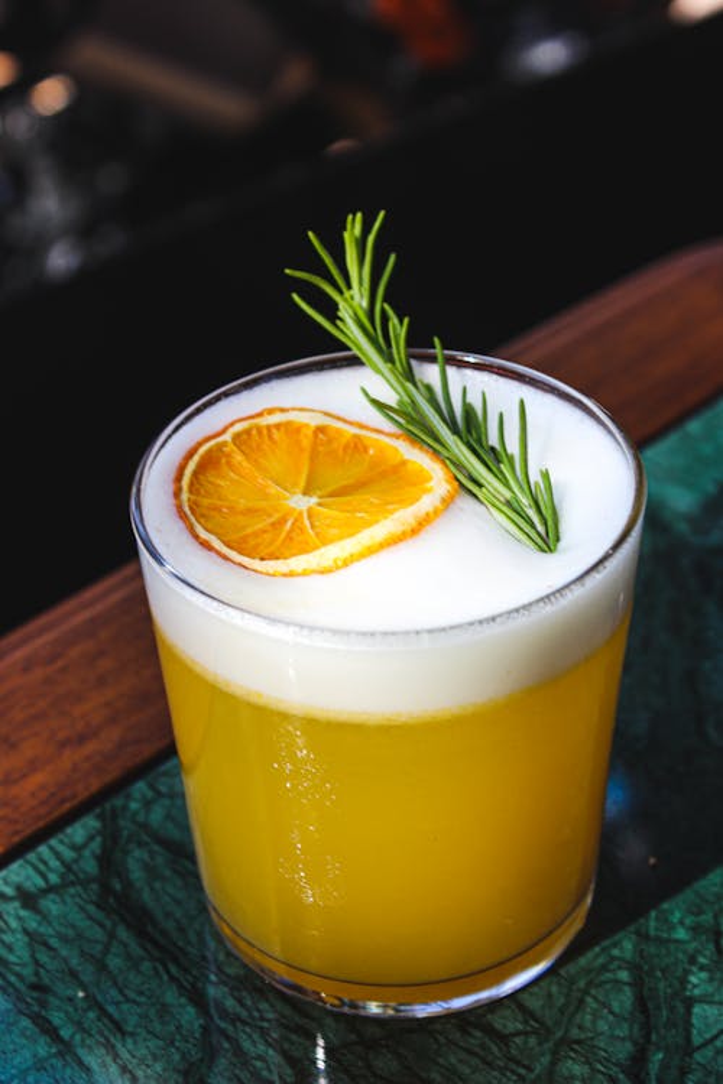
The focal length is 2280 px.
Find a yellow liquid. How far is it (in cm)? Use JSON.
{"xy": [396, 828], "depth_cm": 37.6}
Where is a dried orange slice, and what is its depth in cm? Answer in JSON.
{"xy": [308, 492], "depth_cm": 38.0}
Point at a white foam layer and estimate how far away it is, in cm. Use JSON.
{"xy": [407, 574], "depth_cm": 36.2}
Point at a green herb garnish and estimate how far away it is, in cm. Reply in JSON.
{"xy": [422, 396], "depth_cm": 39.7}
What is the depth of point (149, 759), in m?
0.45
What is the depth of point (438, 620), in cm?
35.2
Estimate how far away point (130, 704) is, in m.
0.46
